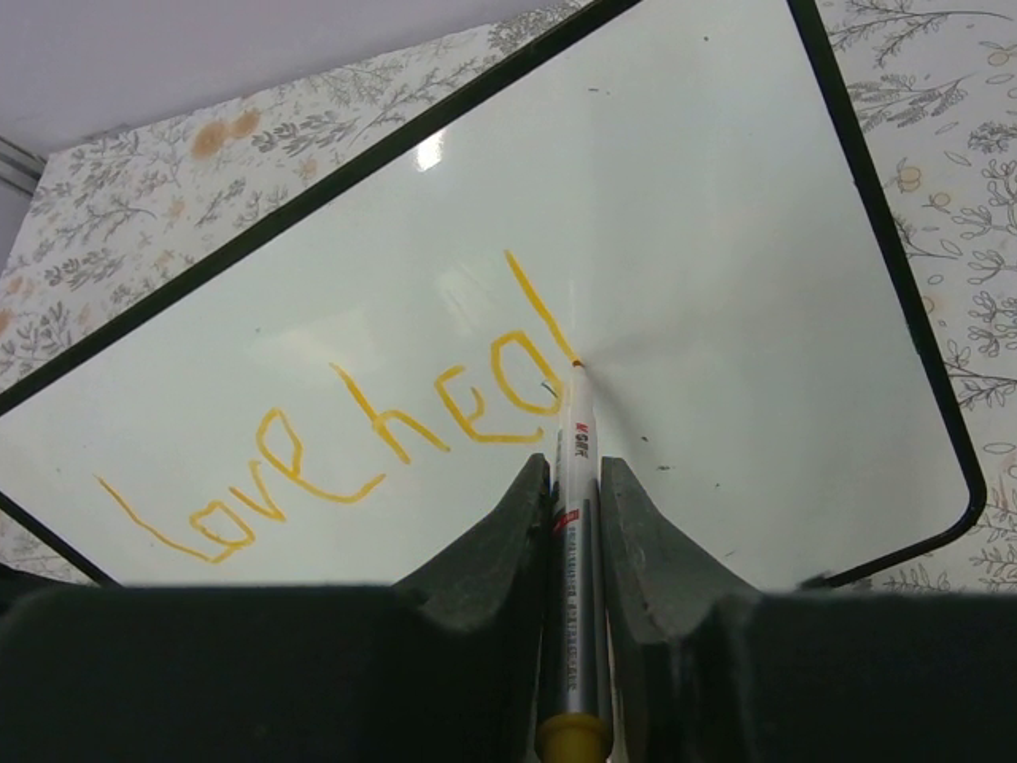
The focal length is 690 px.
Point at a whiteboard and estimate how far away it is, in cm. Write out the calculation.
Position in the image: (275, 436)
Endpoints: (37, 532), (893, 229)
Span in pixels = sqrt((893 - 37)^2 + (532 - 229)^2) = 908 px
Physical span: about 29.8 cm
Depth = focal length * physical span / span in pixels = 690 * 29.8 / 908 = 22.6 cm
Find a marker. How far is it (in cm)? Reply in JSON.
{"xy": [574, 727], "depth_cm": 8.4}
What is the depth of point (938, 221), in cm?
31.6
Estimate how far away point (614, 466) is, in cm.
13.7
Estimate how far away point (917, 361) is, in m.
0.208
